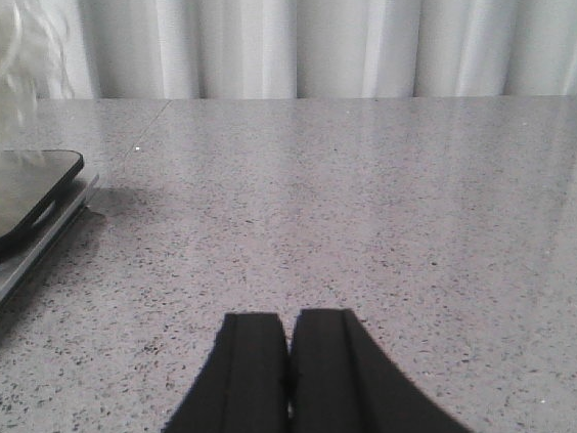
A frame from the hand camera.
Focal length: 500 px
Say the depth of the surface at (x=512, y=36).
66.4cm

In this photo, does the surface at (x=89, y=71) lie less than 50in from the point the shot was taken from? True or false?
True

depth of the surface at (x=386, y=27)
64.7cm

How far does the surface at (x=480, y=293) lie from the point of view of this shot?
28.1cm

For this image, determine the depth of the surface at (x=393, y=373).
8.3cm

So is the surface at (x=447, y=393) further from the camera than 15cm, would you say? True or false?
True

